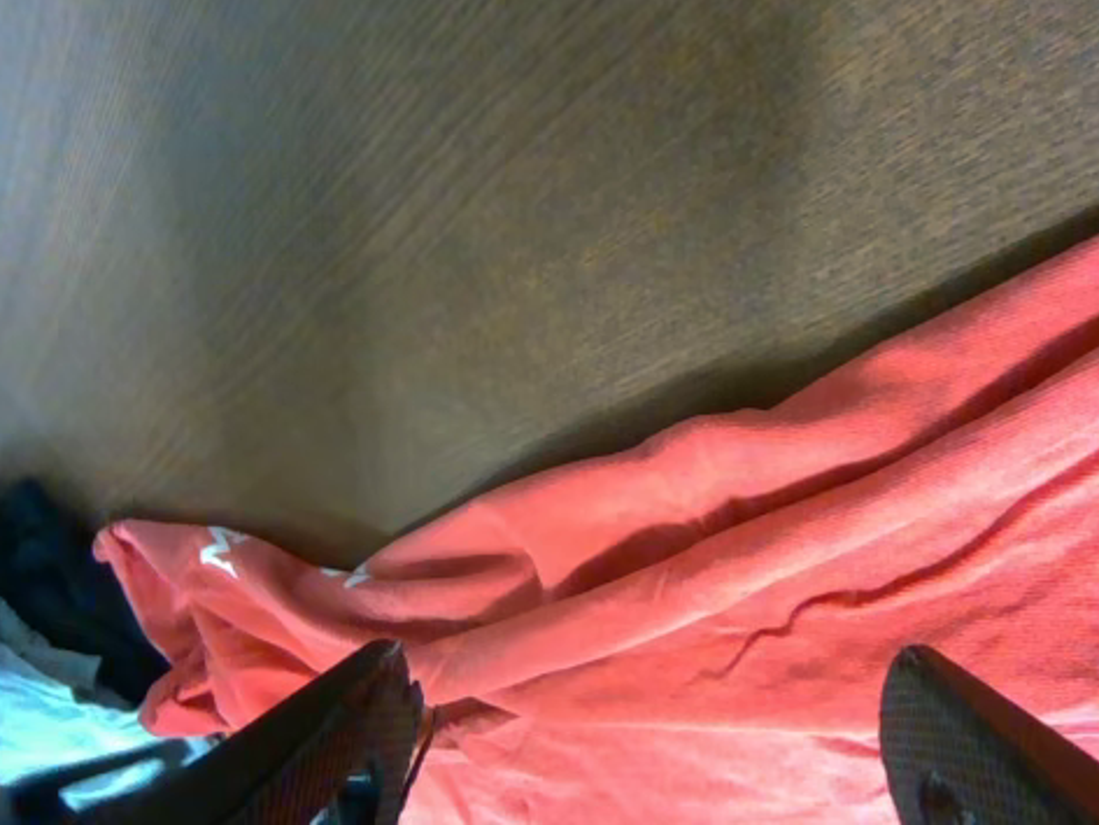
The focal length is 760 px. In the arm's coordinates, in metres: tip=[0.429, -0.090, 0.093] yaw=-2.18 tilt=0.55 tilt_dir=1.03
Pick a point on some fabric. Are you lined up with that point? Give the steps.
Fabric: pixel (1069, 495)
Going straight down, the gripper lands at: (863, 411)
Error right in the image ≈ 0.042 m
Error up in the image ≈ -0.010 m
Image right, in the arm's axes = (cos(yaw), sin(yaw)) = (cos(-2.18), sin(-2.18)) = (-0.572, -0.820)
Image up, in the arm's axes = (-sin(yaw), cos(yaw)) = (0.820, -0.572)
Move = error right * image right + error up * image up = 0.042 * (-0.572, -0.820) + (-0.010) * (0.820, -0.572) = (-0.032, -0.029) m
New position = tip + move = (0.429, -0.090) + (-0.032, -0.029) = (0.397, -0.119) m
Distance to move = sqrt((-0.032)^2 + (-0.029)^2) = 0.043 m
Lined up (within 0.02 m)? 0.043 >= 0.02, so no
